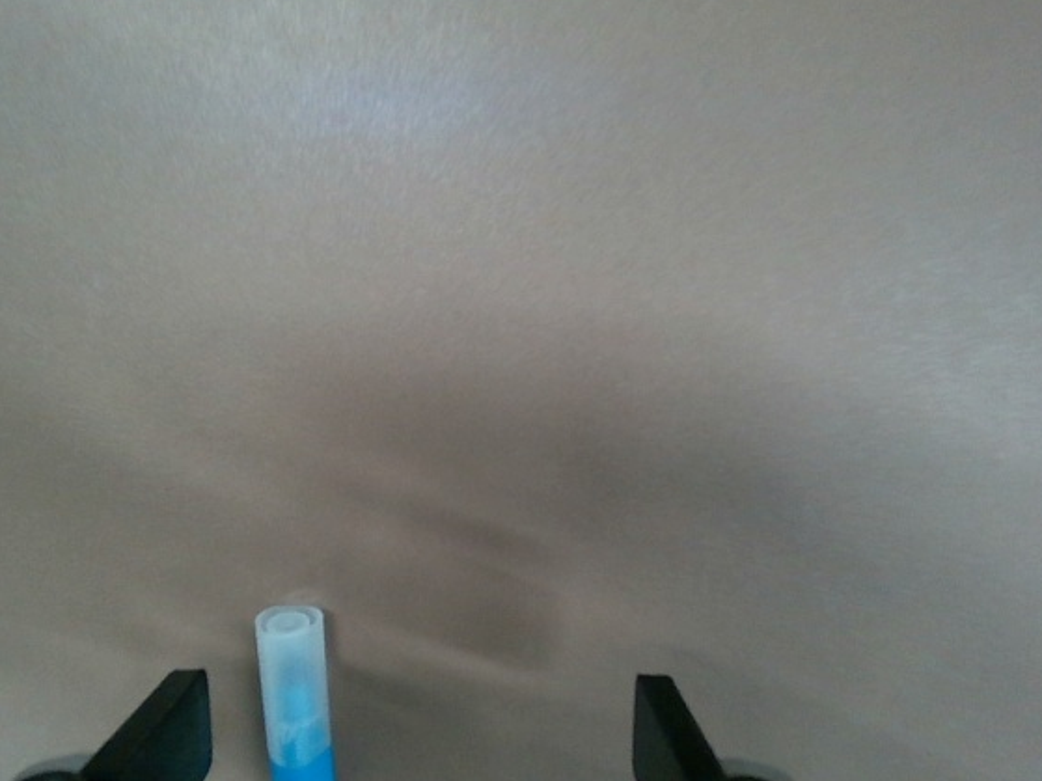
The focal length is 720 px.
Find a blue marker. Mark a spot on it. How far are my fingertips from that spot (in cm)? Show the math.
Where the fingertips would meet: pixel (430, 692), depth ≈ 16.4 cm
Blue marker: pixel (301, 744), depth ≈ 17.3 cm
Ahead = object depth - fingertip depth = 17.3 - 16.4 = 0.9 cm
Right of the fingertips ≈ -3.2 cm
Down from the fingertips ≈ 1.6 cm
Straight-line distance = sqrt(ahead^2 + right^2 + down^2) = sqrt(0.9^2 + (-3.2)^2 + 1.6^2) = 3.7 cm
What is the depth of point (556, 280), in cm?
15.3
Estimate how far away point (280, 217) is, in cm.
15.1
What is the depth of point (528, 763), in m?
0.184
